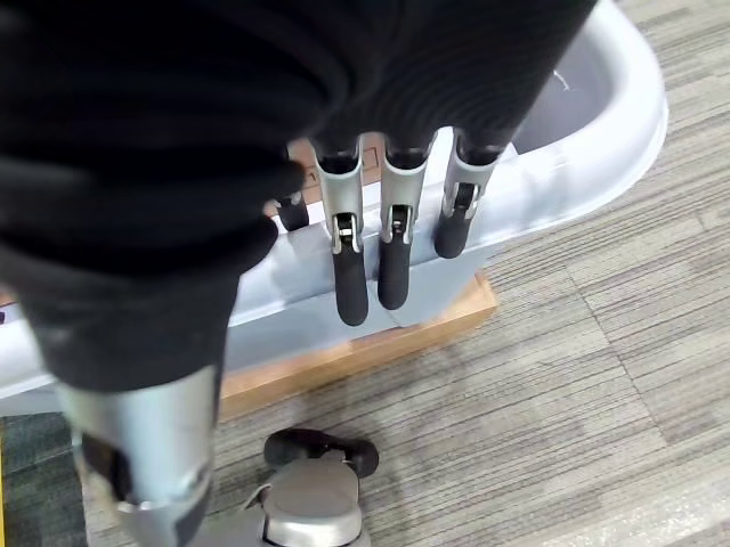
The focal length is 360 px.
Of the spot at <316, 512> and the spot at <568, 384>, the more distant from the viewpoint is the spot at <568, 384>.
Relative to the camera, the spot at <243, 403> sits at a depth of 51 cm.
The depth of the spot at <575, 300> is 56 cm.
